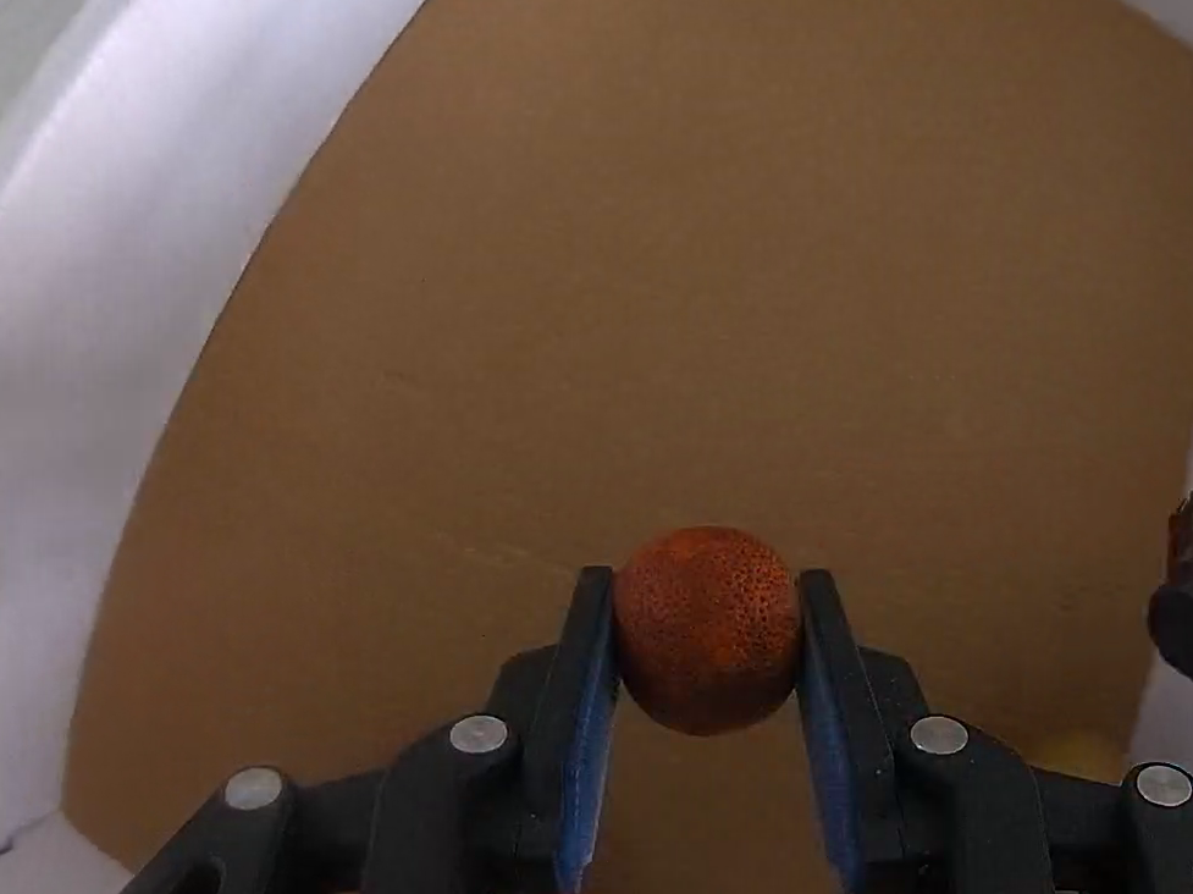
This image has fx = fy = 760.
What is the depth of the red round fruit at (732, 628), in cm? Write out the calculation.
Physical size ≈ 2.6 cm
Edges: (617, 636), (799, 624)
Size in the image = √((799 - 617)² + (636 - 624)²) = 182 px
Depth = focal length · physical size / size in the image = 760 · 2.6 / 182 = 10.9 cm
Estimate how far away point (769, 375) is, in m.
0.193
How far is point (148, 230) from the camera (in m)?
0.128
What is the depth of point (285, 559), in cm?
16.0
